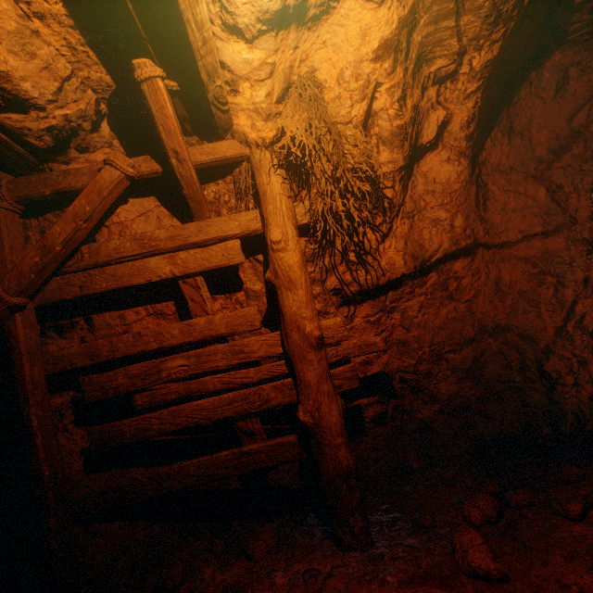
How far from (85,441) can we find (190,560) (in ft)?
5.20

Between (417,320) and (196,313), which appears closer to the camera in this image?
(196,313)

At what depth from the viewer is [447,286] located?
3.61 metres

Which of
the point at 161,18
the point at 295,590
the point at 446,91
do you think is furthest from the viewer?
the point at 446,91

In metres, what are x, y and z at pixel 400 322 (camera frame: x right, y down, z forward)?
(1.27, 0.32, 3.62)

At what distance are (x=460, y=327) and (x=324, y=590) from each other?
9.66ft

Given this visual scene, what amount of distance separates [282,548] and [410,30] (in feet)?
15.9

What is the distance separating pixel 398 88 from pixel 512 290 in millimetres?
2826

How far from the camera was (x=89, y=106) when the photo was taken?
8.81ft

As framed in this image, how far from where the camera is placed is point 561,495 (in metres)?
2.59

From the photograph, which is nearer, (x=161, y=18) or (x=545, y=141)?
(x=161, y=18)

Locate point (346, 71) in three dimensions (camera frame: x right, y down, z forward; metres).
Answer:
(0.46, -2.02, 2.67)

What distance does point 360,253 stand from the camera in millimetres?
3426

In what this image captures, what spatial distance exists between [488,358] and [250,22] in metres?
4.37

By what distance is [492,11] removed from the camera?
8.08ft

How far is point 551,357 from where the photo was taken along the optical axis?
379 centimetres

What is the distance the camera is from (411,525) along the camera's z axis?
2.88 m

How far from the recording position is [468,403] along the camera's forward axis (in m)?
3.74

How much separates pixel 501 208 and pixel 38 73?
4.83 metres

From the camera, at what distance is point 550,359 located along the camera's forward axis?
3793mm

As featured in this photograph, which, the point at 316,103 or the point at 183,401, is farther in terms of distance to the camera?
the point at 183,401

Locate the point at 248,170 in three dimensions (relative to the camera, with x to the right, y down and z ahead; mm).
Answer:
(-499, -1323, 3102)

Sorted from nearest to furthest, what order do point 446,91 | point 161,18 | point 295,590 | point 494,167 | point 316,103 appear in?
1. point 161,18
2. point 295,590
3. point 316,103
4. point 446,91
5. point 494,167
